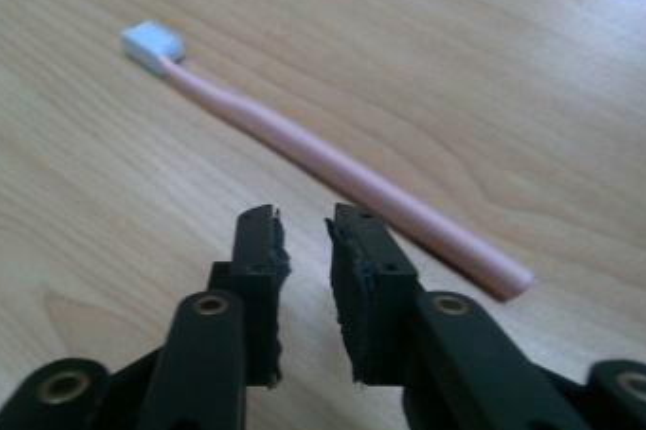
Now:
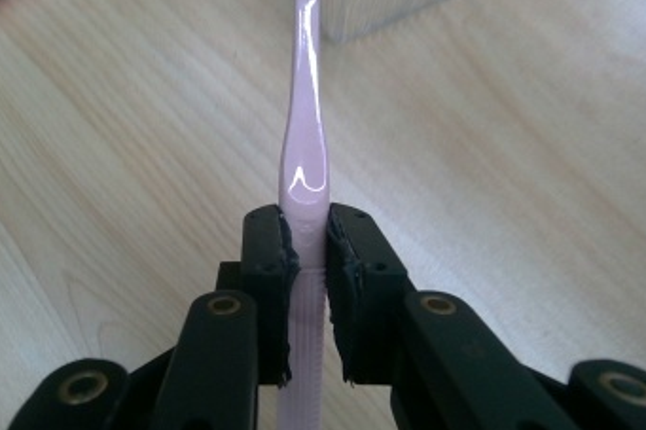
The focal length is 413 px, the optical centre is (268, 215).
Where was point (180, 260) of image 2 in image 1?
[77, 150]
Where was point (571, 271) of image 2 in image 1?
[507, 81]
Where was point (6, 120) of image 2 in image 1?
out of view
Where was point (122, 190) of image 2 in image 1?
[15, 100]
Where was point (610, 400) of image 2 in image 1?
on the gripper
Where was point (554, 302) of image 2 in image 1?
[497, 111]
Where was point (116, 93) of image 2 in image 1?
[14, 24]
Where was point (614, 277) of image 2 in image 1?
[554, 77]
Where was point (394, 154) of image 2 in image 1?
[298, 18]
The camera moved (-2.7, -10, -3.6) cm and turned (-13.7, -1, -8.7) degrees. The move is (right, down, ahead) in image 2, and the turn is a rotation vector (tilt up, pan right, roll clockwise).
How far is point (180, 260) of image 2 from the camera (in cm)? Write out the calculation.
In image 1: (77, 150)
Lens distortion: small
Corrected for the turn = (77, 150) rotated by (13.7, 1, 8.7) degrees = (92, 13)
Parallax in y = 13 - 260 = -247 px
Pixels from centre = 13 - 215 = -202 px
Depth = (focal length * move down - pixels from centre * move ahead) / parallax = (413 * (-10) - (-202) * (-3.6)) / (-247) = (-4130 - 727.2) / (-247) = -4857.2 / (-247) = 19.7 cm
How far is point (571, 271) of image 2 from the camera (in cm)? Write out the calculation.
In image 1: (507, 81)
Lens distortion: small
Corrected for the turn = (507, 81) rotated by (13.7, 1, 8.7) degrees = (570, 4)
Parallax in y = 4 - 271 = -267 px
Pixels from centre = 4 - 215 = -211 px
Depth = (focal length * move down - pixels from centre * move ahead) / parallax = (413 * (-10) - (-211) * (-3.6)) / (-267) = (-4130 - 759.6) / (-267) = -4889.6 / (-267) = 18.3 cm
